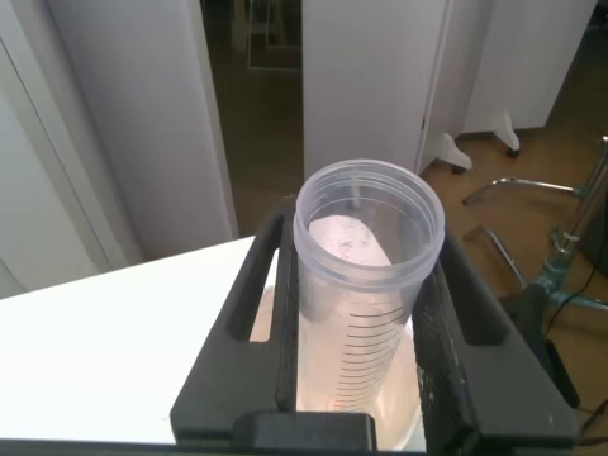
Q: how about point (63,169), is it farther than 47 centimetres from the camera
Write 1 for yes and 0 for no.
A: 1
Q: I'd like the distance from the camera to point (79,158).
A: Approx. 70 centimetres
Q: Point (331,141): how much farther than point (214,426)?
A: Approx. 128 centimetres
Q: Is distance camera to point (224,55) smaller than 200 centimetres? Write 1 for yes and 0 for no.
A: 0
